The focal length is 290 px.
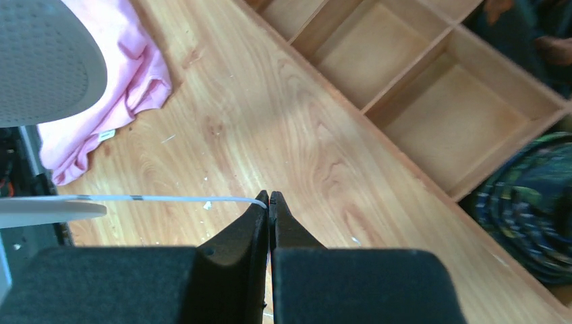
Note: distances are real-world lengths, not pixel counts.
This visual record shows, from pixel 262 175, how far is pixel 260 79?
99mm

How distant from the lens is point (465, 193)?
7.32 inches

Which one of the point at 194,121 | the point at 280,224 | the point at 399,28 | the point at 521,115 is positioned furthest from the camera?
the point at 194,121

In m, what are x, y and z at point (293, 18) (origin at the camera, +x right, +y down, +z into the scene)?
(0.010, -0.138, 0.282)

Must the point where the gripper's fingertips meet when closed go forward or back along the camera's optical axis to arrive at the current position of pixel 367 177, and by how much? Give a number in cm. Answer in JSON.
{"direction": "forward", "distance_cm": 10.7}

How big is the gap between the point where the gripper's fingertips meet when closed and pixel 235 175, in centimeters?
16.3

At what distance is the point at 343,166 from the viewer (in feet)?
0.867

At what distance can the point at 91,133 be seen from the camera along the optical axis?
14.61 inches

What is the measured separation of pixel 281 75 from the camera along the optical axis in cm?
29.0

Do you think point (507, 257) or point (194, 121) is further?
point (194, 121)

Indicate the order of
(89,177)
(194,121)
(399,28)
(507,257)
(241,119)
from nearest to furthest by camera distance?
1. (507,257)
2. (399,28)
3. (241,119)
4. (194,121)
5. (89,177)

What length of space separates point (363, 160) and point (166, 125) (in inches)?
9.08

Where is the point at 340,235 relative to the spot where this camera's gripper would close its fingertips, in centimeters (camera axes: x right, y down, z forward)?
(5.8, 4.9, 11.4)

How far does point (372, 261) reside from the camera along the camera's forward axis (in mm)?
33

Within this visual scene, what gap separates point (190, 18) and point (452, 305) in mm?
376

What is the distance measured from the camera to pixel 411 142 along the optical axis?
0.240 metres

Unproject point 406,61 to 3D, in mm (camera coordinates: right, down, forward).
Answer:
(104, -84, 243)

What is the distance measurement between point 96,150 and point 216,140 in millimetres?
192

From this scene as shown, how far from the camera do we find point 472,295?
0.224 m

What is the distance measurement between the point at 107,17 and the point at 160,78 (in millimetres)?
105

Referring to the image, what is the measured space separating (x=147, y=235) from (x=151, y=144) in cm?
10.9

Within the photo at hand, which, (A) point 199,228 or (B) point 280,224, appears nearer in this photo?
(B) point 280,224

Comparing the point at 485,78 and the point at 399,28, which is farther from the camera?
the point at 399,28

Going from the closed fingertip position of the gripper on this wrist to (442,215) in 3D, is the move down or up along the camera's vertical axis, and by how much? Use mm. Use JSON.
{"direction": "down", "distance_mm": 25}

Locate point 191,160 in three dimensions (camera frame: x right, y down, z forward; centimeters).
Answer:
(-10.4, 0.1, 32.8)

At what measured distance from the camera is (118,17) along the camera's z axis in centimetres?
32.9

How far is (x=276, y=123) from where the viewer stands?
290 millimetres
